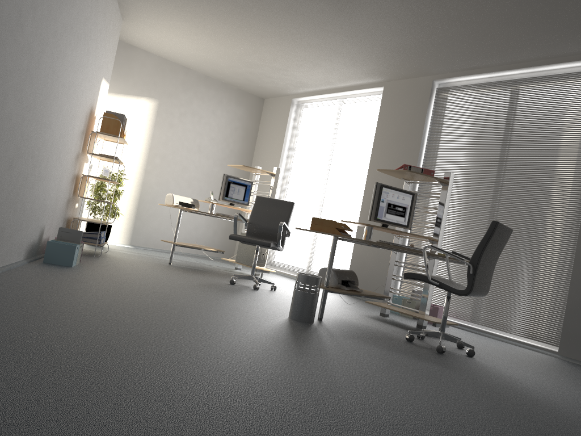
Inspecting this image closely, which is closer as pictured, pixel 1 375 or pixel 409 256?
pixel 1 375

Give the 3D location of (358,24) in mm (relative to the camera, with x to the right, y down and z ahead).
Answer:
(720, -2058, 5345)

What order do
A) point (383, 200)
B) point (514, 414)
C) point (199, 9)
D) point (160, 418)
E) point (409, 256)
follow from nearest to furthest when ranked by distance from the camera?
point (160, 418), point (514, 414), point (383, 200), point (199, 9), point (409, 256)

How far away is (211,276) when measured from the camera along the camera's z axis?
19.3ft

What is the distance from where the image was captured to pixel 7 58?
298 centimetres

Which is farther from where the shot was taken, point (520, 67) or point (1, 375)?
point (520, 67)

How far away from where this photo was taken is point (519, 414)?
2.49 meters

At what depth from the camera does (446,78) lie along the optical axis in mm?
6243

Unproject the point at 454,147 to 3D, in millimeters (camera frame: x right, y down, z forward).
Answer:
(1973, -845, 6065)

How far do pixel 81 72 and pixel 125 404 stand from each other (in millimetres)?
4122

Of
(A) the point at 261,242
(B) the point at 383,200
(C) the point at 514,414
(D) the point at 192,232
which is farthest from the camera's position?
(D) the point at 192,232

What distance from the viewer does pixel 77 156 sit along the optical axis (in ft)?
18.0

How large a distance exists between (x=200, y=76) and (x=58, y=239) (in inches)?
174

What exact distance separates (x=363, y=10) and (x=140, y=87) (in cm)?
401

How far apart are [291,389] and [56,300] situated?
5.48 feet

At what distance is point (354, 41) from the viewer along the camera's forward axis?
5.81 m

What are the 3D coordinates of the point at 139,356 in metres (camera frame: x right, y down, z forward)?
(-0.67, 0.61, 2.22)

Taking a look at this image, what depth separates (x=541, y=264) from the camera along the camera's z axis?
5.08 metres

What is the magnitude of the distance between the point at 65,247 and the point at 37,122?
1.21m

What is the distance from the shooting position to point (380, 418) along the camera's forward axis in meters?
2.02

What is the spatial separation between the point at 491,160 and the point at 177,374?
4.70 metres

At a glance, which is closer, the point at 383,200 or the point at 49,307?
the point at 49,307

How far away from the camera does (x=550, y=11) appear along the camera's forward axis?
436 centimetres
